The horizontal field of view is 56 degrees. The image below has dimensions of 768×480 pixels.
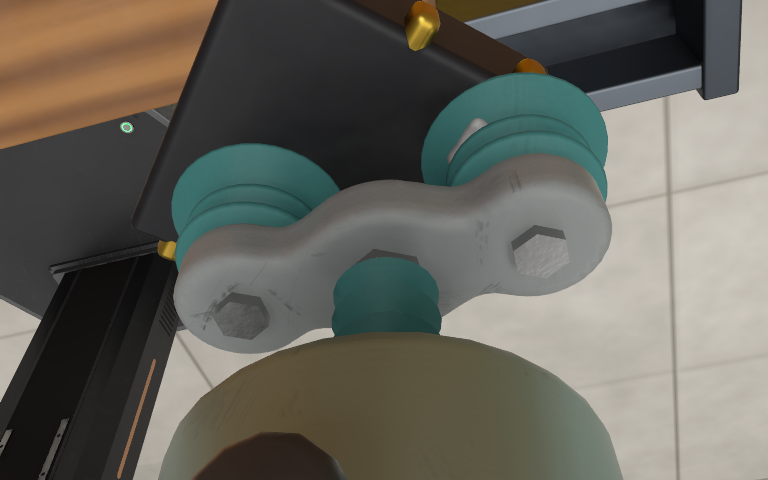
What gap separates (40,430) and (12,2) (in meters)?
0.772

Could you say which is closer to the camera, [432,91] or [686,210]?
[432,91]

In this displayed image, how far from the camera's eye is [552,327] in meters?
1.798

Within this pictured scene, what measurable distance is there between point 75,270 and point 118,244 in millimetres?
95

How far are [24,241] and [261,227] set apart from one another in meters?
1.320

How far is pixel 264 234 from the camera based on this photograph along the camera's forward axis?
11.5 centimetres

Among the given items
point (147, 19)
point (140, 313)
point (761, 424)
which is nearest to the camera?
point (147, 19)

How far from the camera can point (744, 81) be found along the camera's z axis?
137.8 centimetres

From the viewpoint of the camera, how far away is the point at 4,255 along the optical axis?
130.2cm

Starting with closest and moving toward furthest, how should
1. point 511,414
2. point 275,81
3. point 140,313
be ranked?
point 511,414 → point 275,81 → point 140,313

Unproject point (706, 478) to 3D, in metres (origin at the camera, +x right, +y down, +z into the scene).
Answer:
(0.994, 0.735, 2.226)

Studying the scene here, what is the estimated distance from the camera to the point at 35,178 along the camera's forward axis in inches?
47.16

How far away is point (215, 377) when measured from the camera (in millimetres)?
1906

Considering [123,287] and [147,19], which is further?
[123,287]

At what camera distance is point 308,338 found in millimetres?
1815

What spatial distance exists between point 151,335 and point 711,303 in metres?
1.309

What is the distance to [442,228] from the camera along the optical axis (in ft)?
0.350

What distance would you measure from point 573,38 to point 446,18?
0.306 meters

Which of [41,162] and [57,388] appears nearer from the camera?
[57,388]

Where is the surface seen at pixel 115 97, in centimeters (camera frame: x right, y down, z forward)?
(-16.6, -8.8, 44.6)

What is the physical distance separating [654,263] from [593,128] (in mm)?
1655

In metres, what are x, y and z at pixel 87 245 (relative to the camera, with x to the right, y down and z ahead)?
(-0.529, 0.010, 1.289)

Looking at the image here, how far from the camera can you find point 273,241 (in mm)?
114
